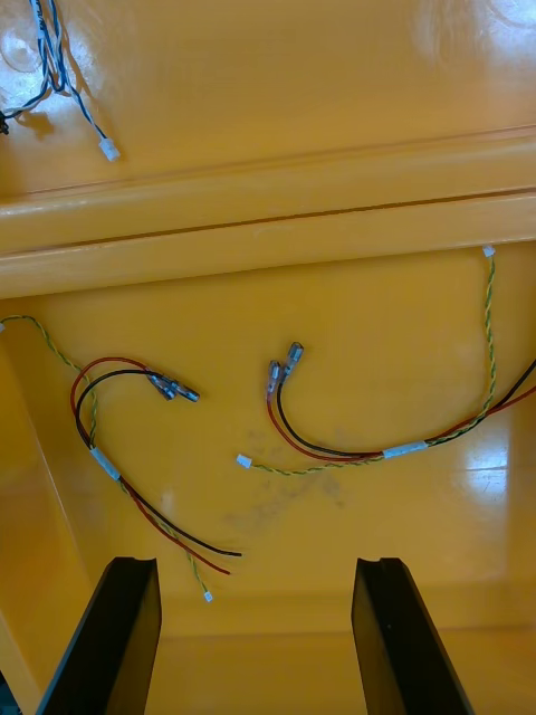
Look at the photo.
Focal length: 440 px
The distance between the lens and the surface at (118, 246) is 14.8 cm.
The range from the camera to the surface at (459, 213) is 13.8 cm.
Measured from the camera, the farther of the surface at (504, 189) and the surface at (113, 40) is the surface at (113, 40).
